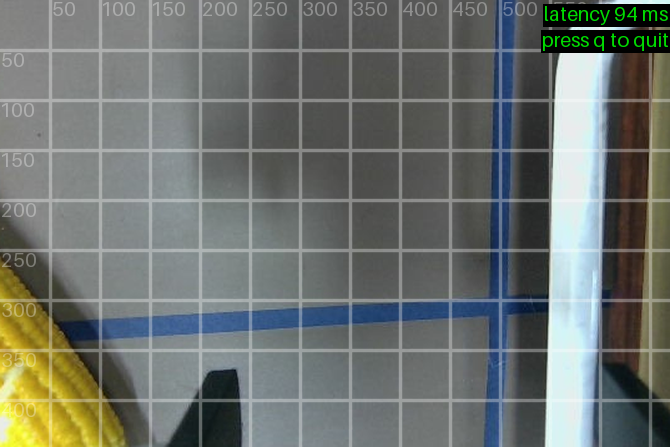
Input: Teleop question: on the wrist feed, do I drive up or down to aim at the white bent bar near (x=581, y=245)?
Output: up
